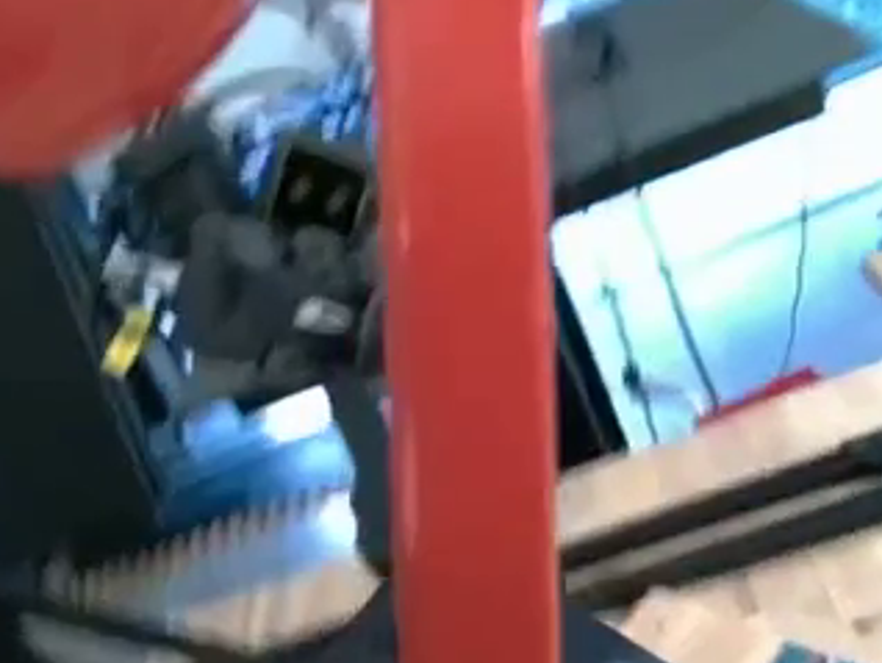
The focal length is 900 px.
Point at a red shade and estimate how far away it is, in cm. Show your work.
Location: (456, 1)
Edge pixels: (395, 457), (555, 451)
Size in the image = √((555 − 395)² + (457 − 451)²) = 160 px
True size ≈ 1.2 cm
Distance from the camera = focal length × true size ÷ size in the image = 900 × 1.2 ÷ 160 = 6.8 cm
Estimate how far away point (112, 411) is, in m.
2.585
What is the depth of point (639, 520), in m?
0.782
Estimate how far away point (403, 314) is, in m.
0.067
